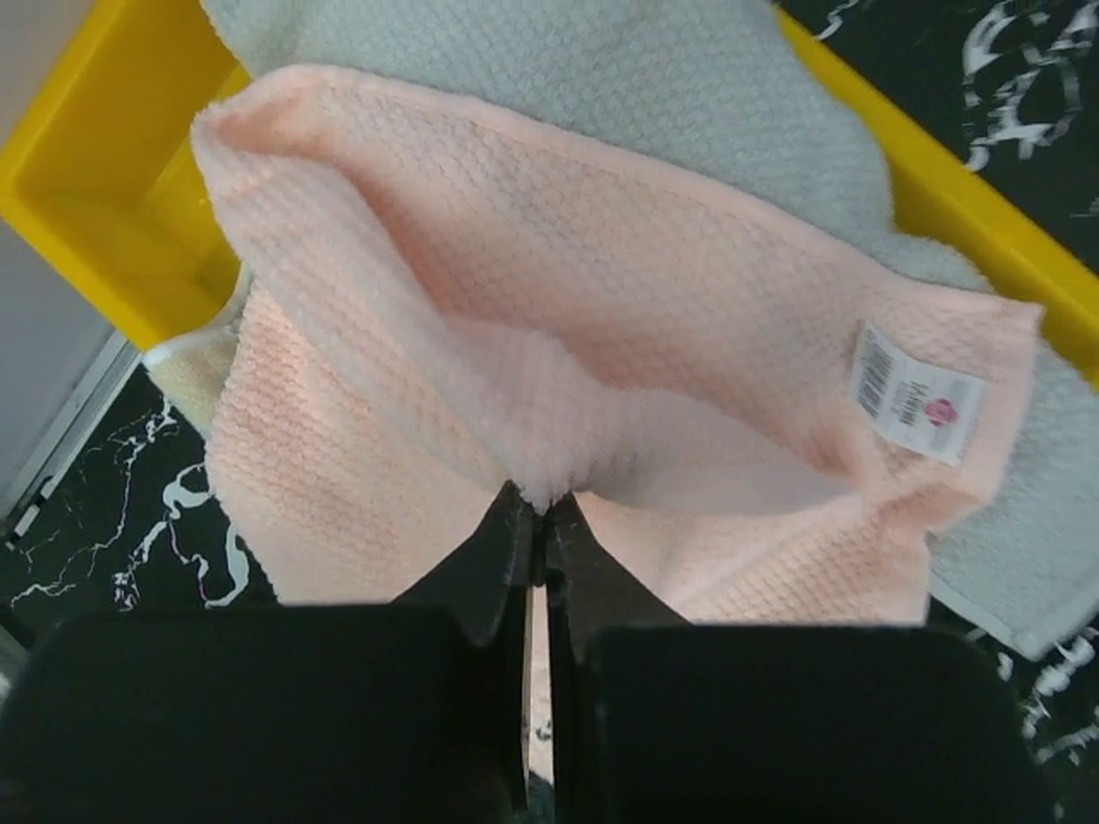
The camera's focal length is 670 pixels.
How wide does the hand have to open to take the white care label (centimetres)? 2.8 centimetres
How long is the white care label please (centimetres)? 4.3 centimetres
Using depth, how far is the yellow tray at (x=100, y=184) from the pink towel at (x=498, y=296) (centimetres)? 22.7 centimetres
